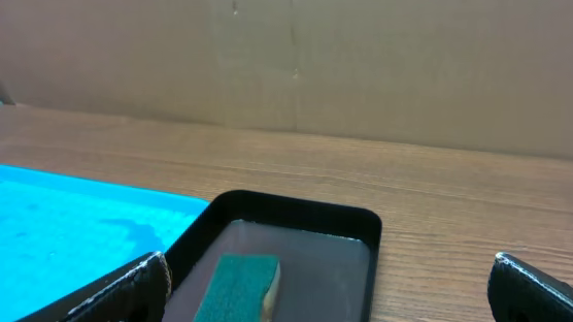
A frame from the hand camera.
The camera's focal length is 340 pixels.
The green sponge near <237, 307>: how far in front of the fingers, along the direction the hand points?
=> 11.1 centimetres
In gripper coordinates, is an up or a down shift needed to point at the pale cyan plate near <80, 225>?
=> down
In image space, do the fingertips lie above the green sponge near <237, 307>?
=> yes
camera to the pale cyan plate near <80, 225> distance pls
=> 38.6 centimetres
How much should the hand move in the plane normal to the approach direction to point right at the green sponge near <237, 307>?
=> left by 7.0 centimetres; down by 14.8 centimetres
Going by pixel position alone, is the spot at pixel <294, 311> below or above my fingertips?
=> below
